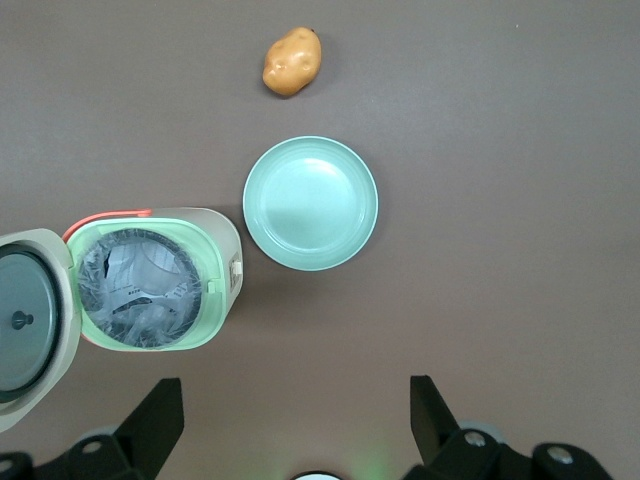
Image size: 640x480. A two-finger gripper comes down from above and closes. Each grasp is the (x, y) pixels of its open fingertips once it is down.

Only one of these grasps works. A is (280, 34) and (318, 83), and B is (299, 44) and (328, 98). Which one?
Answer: A

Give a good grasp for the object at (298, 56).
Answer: [[274, 37], [310, 91]]

